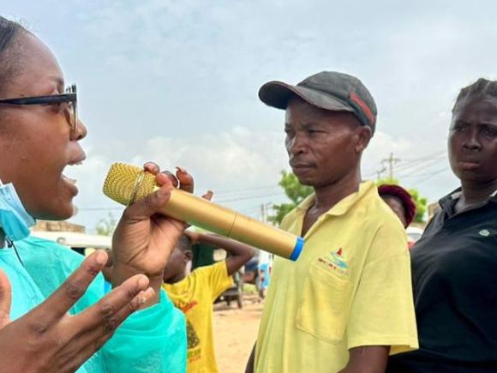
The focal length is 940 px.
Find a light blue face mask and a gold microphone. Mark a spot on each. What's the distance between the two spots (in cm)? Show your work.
Light blue face mask: at (0, 200), depth ≈ 93.2 cm
Gold microphone: at (200, 212), depth ≈ 109.1 cm
Difference in the image plane ≈ 16.6 cm
Depth difference = 109.1 - 93.2 = 15.9 cm
Distance = sqrt(difference in the image plane^2 + depth difference^2) = sqrt(16.6^2 + 15.9^2) = 23.0 cm
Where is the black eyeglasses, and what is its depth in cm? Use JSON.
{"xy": [32, 101], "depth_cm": 94.4}
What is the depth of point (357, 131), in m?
1.510
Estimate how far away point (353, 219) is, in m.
1.430
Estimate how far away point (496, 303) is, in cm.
144.1
